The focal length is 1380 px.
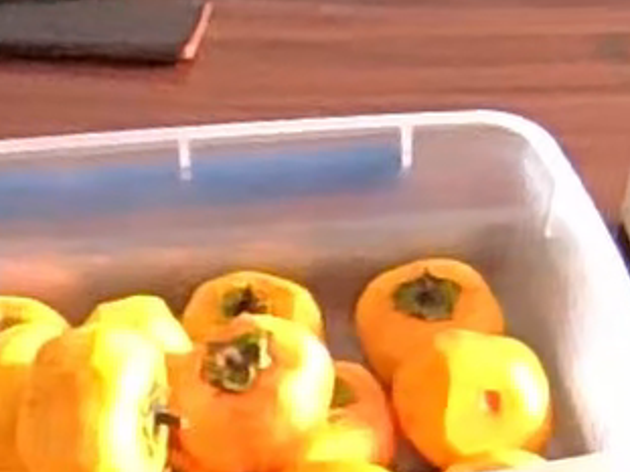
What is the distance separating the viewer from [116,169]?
0.586m

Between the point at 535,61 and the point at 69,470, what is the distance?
51.6 centimetres

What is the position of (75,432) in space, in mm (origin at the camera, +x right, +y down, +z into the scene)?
(-77, 64, 448)

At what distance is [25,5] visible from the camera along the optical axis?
881 mm

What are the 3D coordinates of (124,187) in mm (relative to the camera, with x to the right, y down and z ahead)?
(-81, -21, 592)

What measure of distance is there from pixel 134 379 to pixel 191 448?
5.1cm

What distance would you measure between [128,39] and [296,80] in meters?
0.108

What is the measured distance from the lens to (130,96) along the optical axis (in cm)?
81.1

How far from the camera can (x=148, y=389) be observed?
1.535ft

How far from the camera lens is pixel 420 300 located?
584mm

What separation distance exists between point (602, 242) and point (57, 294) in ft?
0.821

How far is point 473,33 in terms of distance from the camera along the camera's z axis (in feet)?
2.964

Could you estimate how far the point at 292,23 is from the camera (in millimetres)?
884

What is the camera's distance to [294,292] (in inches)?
23.35

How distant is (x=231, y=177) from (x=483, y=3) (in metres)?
0.391

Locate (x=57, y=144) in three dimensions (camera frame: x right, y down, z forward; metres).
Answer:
(-0.106, -0.038, 0.578)

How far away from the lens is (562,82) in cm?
85.5
